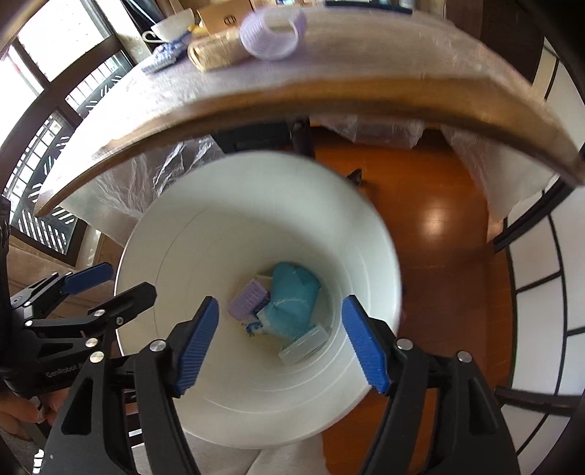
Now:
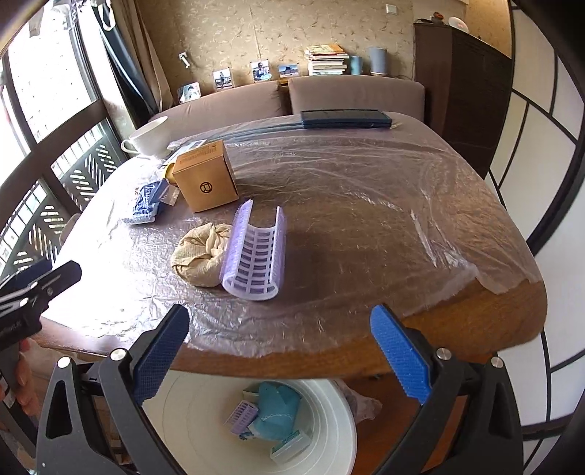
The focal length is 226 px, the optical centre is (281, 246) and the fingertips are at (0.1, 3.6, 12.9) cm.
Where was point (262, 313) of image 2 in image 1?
[284, 67]
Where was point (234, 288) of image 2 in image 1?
[257, 48]
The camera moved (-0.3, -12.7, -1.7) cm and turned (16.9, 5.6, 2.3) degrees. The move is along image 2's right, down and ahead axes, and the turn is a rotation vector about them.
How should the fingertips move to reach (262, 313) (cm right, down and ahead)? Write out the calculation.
Same point in image 1: (284, 67)
Lens distortion: too large to triangulate
Depth by eye ≈ 15.8 cm
Right of the camera = (x - centre x) · depth / focal length = (262 - 281) · 15.8 / 226 = -1.3 cm
Down from the camera = (y - centre y) · depth / focal length = (313 - 246) · 15.8 / 226 = 4.7 cm
Offset = (right, down, depth) - fingertips = (-1.3, 4.7, 15.8) - (0.1, 3.6, 12.9) = (-1.4, 1.1, 2.9) cm
Would closing now pinch that exact spot? no
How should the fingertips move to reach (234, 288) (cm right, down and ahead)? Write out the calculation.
Same point in image 1: (257, 48)
Lens distortion: too large to triangulate
Depth by eye ≈ 15.1 cm
Right of the camera = (x - centre x) · depth / focal length = (234 - 281) · 15.1 / 226 = -3.1 cm
Down from the camera = (y - centre y) · depth / focal length = (288 - 246) · 15.1 / 226 = 2.8 cm
Offset = (right, down, depth) - fingertips = (-3.1, 2.8, 15.1) - (0.1, 3.6, 12.9) = (-3.2, -0.8, 2.2) cm
Would closing now pinch that exact spot? no
